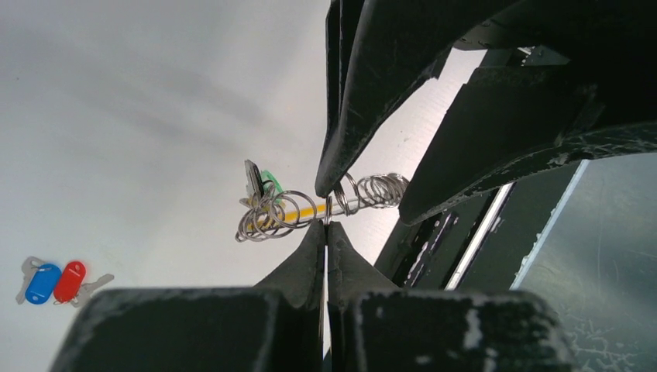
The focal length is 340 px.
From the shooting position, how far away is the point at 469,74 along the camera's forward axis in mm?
359

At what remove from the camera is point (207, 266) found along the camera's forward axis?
1.187 feet

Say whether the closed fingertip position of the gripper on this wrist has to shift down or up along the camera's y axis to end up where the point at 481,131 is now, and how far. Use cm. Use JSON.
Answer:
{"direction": "up", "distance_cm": 3.8}

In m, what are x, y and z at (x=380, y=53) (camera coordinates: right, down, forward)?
(0.011, -0.032, 0.079)

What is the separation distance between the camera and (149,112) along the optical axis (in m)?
0.34

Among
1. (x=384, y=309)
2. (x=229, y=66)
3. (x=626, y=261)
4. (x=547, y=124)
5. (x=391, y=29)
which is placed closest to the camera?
(x=384, y=309)

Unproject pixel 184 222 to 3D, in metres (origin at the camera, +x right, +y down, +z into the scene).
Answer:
(-0.156, 0.036, 0.354)

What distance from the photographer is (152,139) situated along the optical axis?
34.1cm

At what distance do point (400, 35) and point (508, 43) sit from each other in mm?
61

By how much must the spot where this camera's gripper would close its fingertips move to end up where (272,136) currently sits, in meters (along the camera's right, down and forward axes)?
(-0.060, -0.072, 0.201)

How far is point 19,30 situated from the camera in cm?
31.9

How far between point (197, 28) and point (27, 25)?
160mm

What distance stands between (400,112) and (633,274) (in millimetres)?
347

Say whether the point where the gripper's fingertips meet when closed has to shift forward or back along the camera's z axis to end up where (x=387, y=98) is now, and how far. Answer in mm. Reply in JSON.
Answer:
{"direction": "back", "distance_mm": 58}

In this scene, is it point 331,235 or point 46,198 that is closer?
point 331,235

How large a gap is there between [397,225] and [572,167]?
0.688ft

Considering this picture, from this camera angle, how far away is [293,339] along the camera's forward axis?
4.8 centimetres

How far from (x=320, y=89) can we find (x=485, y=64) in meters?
0.18

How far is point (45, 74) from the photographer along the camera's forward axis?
32.5cm

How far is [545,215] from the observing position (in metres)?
0.38

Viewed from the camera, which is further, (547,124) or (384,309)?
(547,124)

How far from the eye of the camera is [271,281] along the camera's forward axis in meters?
0.08

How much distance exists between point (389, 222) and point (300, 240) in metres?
0.10

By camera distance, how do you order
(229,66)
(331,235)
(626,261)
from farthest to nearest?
1. (626,261)
2. (229,66)
3. (331,235)

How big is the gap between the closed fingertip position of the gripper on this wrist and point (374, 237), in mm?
232

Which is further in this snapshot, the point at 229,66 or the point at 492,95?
the point at 229,66

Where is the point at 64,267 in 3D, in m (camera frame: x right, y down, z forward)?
(-0.282, 0.084, 0.350)
